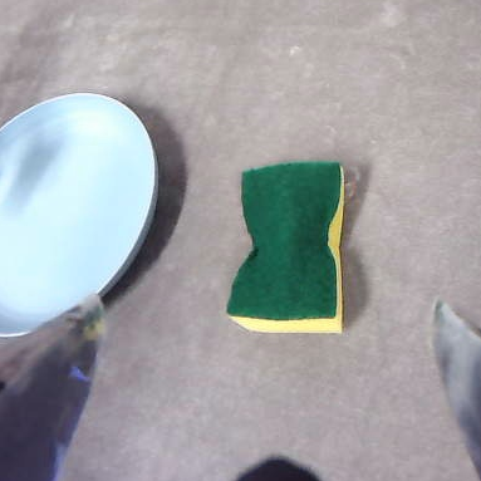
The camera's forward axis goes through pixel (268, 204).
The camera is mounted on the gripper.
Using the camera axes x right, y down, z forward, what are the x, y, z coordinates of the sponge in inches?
(0.4, 1.8, 12.8)

